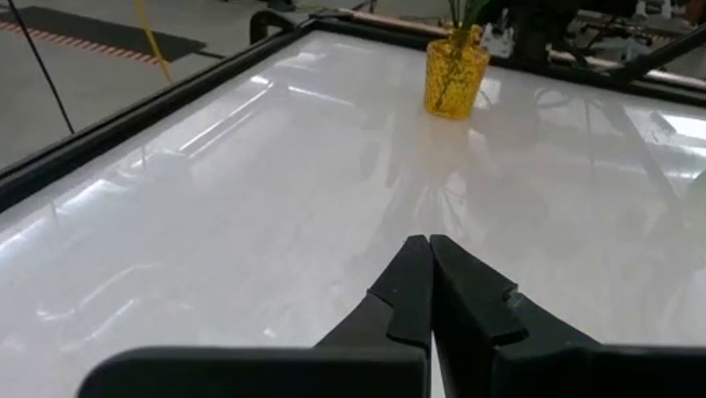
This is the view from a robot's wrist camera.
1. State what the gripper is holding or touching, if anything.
The gripper is closed and isn't holding anything.
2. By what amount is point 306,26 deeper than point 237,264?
~0.423 meters
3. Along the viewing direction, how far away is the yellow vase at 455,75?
~0.486 meters
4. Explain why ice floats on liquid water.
Ice floats because water expands as it freezes, making ice less dense than liquid water.
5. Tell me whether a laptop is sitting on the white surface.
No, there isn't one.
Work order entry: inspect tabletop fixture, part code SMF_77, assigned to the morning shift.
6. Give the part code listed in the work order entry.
SMF_77
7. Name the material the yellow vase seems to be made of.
Textured glass, by the look of it
